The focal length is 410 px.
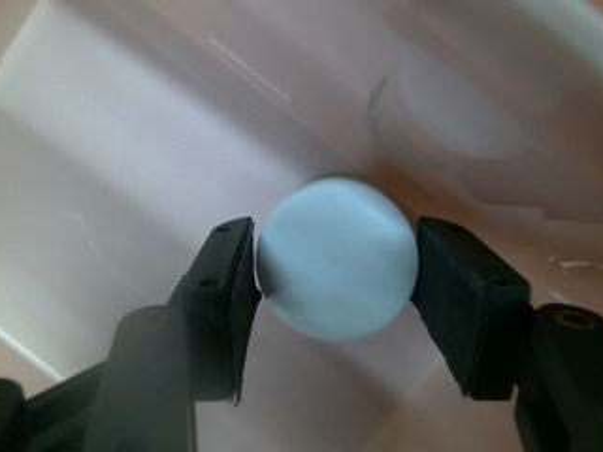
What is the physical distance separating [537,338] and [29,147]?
179mm

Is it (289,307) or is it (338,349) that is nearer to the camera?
(289,307)

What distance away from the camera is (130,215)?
0.160 meters

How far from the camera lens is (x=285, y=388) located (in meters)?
0.164

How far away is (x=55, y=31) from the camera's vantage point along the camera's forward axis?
6.00 inches

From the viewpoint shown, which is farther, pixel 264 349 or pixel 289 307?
pixel 264 349

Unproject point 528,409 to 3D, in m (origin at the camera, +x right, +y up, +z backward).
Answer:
(0.039, -0.032, -0.071)

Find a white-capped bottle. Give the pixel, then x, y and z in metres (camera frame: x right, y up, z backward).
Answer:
(338, 257), at (0.008, -0.007, -0.090)

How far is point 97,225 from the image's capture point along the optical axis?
16.1 cm

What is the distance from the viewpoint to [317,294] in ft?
0.298

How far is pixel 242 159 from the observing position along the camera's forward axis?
0.155 m

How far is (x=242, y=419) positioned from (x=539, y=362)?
5.18 inches

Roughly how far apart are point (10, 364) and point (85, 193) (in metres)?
0.076

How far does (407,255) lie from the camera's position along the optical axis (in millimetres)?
90

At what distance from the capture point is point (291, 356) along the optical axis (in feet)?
0.534

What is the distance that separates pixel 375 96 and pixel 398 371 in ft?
0.347

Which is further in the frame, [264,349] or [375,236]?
[264,349]

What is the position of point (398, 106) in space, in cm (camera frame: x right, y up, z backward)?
(3.5, 4.3, -14.9)
